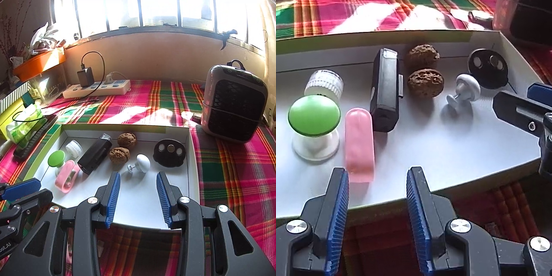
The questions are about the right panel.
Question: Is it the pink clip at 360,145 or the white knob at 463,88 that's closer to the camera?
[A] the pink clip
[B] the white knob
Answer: A

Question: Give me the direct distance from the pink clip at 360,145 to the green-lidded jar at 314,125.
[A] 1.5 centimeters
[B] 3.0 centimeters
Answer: B

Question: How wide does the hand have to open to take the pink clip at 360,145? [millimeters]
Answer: 18 millimeters.

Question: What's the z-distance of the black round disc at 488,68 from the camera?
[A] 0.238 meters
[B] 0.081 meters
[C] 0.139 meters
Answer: A

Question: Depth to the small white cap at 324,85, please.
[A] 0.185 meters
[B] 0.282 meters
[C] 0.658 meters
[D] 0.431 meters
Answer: A

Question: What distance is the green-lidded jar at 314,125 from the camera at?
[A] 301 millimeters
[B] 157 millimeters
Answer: B

